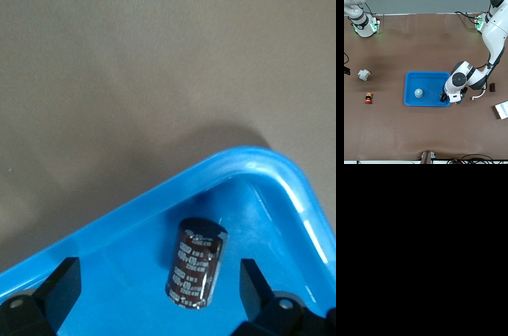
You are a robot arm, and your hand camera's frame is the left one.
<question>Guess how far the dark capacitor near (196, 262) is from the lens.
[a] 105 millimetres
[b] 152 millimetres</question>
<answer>b</answer>
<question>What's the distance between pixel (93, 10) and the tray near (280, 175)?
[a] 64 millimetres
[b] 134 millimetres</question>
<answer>b</answer>
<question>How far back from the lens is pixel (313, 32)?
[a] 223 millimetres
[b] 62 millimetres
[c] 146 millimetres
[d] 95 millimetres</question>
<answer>c</answer>
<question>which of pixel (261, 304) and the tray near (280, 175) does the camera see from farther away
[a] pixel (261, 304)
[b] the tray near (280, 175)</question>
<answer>b</answer>
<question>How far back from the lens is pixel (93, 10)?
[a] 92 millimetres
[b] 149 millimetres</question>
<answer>b</answer>
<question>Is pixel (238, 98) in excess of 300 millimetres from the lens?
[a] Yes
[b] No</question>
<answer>b</answer>
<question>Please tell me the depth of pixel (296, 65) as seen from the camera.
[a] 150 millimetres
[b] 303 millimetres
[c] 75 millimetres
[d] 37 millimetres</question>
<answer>a</answer>
